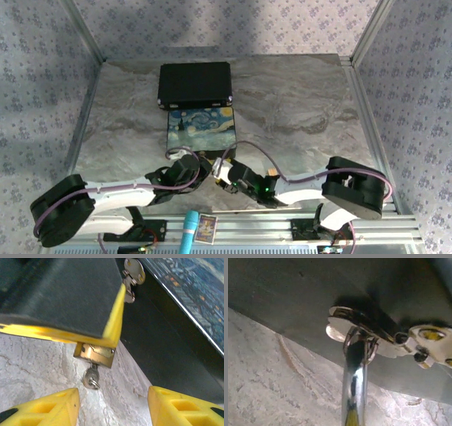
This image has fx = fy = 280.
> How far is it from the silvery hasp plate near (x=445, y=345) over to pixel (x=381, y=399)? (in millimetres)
122 millimeters.
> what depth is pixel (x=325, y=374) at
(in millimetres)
145 millimeters.
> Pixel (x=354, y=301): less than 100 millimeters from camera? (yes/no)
Yes.
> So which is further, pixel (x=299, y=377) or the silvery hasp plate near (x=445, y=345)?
Pixel (x=299, y=377).
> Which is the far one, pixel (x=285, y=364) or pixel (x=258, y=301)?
Pixel (x=285, y=364).
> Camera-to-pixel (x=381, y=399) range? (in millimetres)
187 millimeters.
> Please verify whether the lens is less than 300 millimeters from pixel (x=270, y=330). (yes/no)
Yes.
